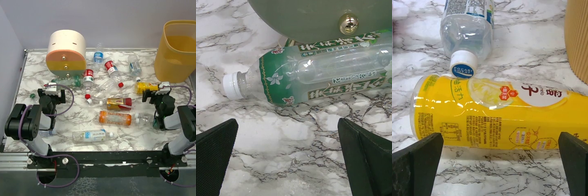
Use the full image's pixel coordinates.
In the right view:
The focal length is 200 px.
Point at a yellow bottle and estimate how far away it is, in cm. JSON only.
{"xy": [514, 114], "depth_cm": 16.4}
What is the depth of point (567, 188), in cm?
19.0
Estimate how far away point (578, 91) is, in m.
0.25
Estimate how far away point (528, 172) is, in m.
0.20
